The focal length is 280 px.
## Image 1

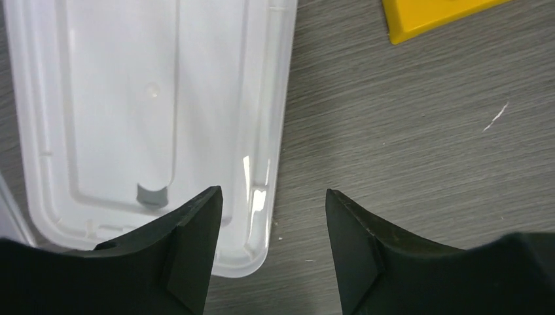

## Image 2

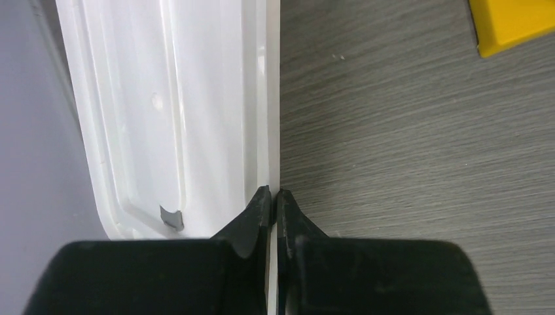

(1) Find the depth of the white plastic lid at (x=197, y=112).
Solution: Approx. 170 millimeters
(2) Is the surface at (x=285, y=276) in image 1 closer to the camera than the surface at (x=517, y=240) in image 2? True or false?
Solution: False
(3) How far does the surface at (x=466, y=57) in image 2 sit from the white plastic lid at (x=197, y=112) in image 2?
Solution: Approx. 176 millimeters
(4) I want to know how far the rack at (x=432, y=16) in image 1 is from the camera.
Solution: Approx. 180 millimeters
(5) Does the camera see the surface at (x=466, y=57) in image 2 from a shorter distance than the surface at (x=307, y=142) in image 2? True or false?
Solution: True
